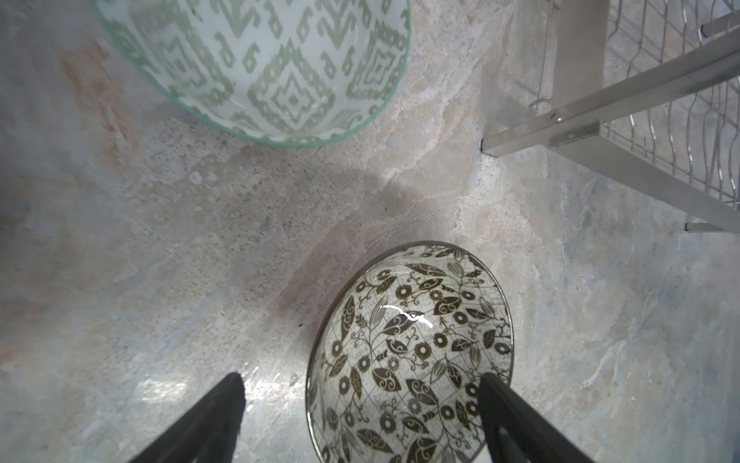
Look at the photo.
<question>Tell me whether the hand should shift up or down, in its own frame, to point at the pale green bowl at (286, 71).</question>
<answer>up</answer>
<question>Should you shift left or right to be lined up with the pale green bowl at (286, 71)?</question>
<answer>left</answer>
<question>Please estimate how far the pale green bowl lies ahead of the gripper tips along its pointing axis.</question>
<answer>0.106 m</answer>
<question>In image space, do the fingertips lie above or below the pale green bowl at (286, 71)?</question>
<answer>below</answer>
